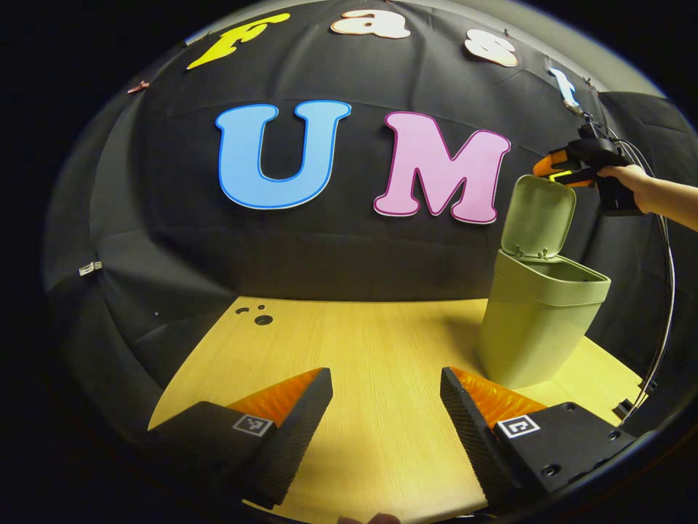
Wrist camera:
Say whether the spot at (477, 167) sits closer to the lens than the spot at (572, 330) does.
(A) No
(B) Yes
Answer: (A) No
Which is nearest the camera out of the light wooden tabletop at (369, 356) and the spot at (244, 228)?
(A) the light wooden tabletop at (369, 356)
(B) the spot at (244, 228)
Answer: (A) the light wooden tabletop at (369, 356)
Does the spot at (326, 171) sit beyond the 85 cm mark from the camera?
(A) Yes
(B) No
Answer: (B) No
Could you figure out which of the spot at (197, 189) and the spot at (419, 320) is farther away?
(A) the spot at (419, 320)
(B) the spot at (197, 189)
Answer: (A) the spot at (419, 320)
Does the spot at (319, 293) lie beyond 30 cm of the camera?
(A) Yes
(B) No
Answer: (A) Yes
Not the pixel distance, the real one: how far is the light wooden tabletop at (369, 356) from the spot at (419, 320)?
(A) 21.1 cm
(B) 14.6 cm
Answer: (A) 21.1 cm
